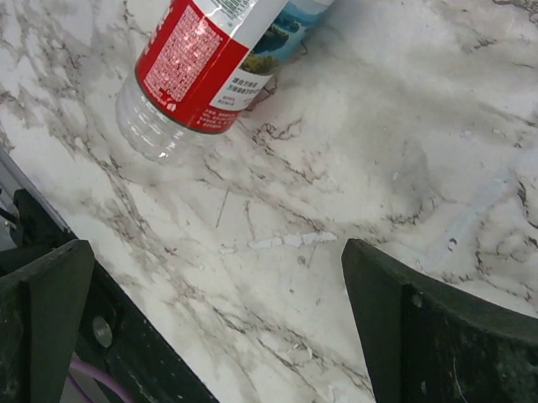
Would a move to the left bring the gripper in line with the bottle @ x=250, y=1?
no
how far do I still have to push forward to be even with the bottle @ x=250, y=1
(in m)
0.092m ahead.
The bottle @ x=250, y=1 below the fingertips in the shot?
No.
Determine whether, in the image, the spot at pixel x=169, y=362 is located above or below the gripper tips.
In the image, the spot at pixel x=169, y=362 is below the gripper tips.
